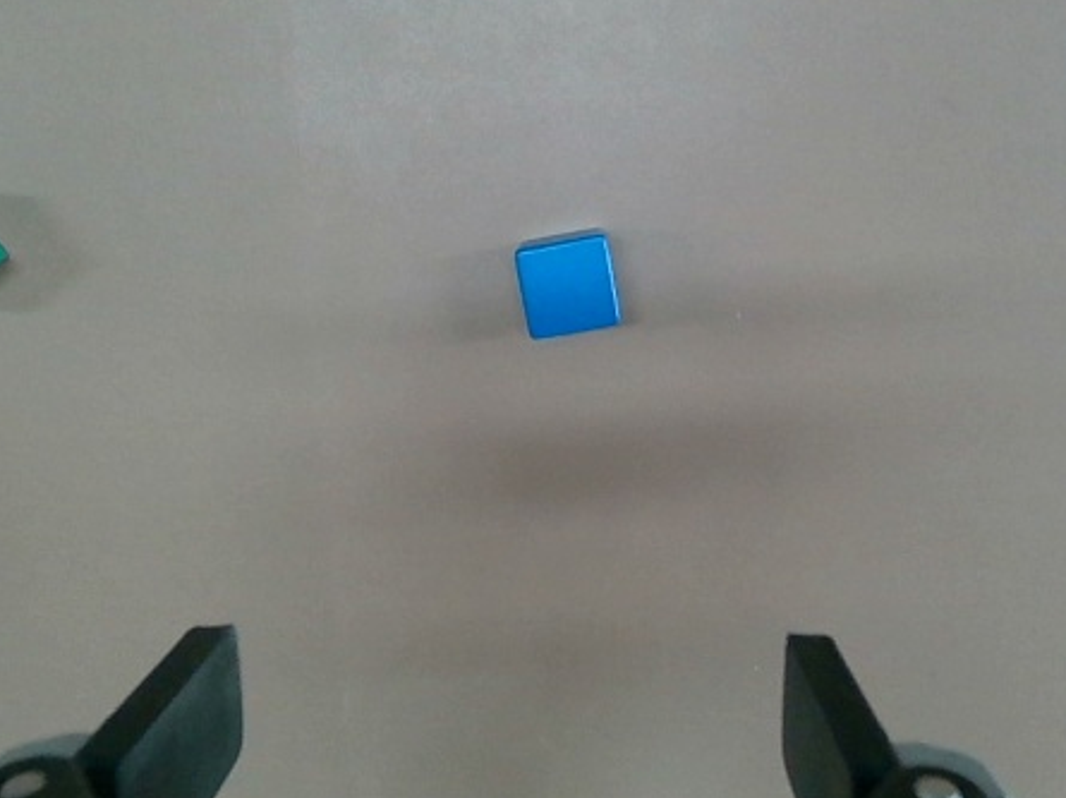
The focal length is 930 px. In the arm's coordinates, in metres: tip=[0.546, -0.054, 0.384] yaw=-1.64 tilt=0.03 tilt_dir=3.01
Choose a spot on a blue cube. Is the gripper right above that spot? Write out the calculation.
Blue cube: at (566, 276)
Spot straight below the gripper: (556, 333)
Error right in the image ≈ 0.006 m
Error up in the image ≈ 0.030 m
Image right, in the arm's axes = (cos(yaw), sin(yaw)) = (cos(-1.64), sin(-1.64)) = (-0.069, -0.998)
Image up, in the arm's axes = (-sin(yaw), cos(yaw)) = (0.998, -0.069)
Move = error right × image right + error up × image up = 0.006 × (-0.069, -0.998) + 0.030 × (0.998, -0.069) = (0.030, -0.008) m
Goal = tip + move = (0.546, -0.054) + (0.030, -0.008) = (0.576, -0.062) m
Length of the move = √(0.030² + (-0.008)²) = 0.031 m
Lined up (within 0.02 m)? 0.031 ≥ 0.02, so no
